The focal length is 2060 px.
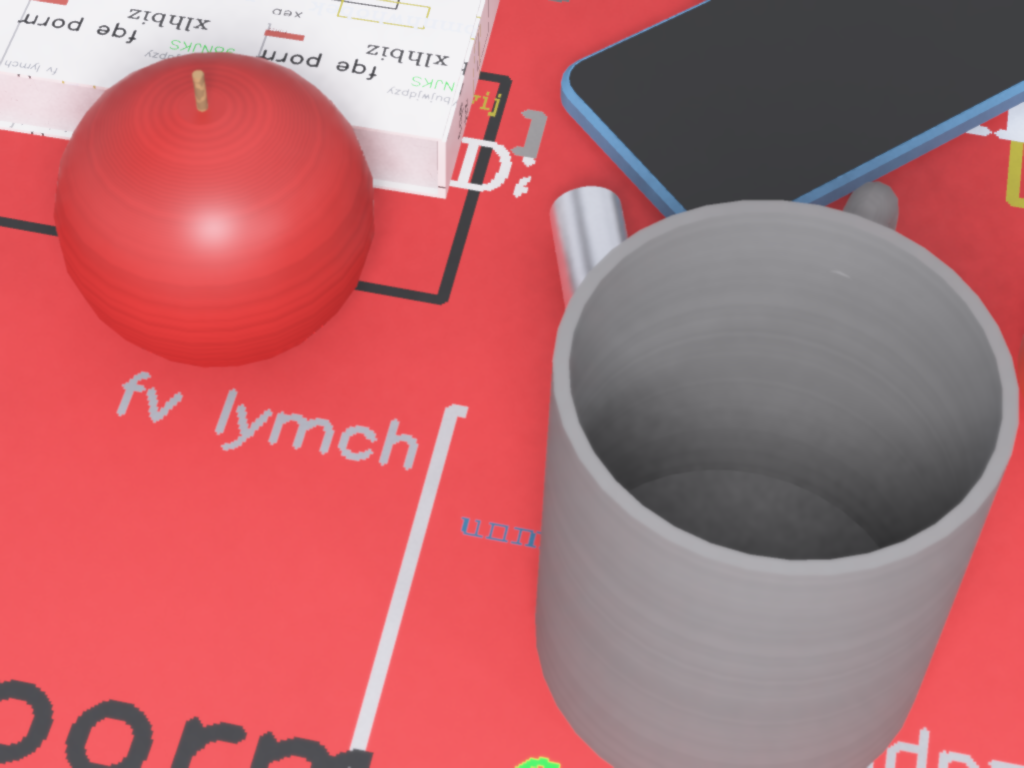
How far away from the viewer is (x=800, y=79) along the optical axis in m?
0.549

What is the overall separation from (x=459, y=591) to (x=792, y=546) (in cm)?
7.6

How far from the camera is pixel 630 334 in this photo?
1.386 feet

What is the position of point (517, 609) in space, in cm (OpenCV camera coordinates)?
(0.1, 5.0, 46.0)

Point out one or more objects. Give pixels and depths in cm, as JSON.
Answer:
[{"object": "mug", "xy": [770, 449], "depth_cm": 47.0}]

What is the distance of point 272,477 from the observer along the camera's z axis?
480 mm

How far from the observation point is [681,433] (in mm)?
465

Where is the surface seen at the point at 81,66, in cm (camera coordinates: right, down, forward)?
(-11.0, -8.1, 52.6)

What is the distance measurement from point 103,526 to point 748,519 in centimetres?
14.8

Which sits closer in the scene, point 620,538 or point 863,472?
point 620,538

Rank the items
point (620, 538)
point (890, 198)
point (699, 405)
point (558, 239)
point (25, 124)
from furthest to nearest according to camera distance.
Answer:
point (25, 124), point (558, 239), point (699, 405), point (890, 198), point (620, 538)

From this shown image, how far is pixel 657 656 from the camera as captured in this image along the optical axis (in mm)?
392

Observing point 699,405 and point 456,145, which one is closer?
point 699,405

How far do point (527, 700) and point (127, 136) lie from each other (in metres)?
0.152

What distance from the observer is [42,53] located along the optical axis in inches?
20.80

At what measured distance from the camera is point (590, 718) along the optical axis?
43.1 centimetres

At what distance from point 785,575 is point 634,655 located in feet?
0.167

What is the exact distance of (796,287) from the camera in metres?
0.424
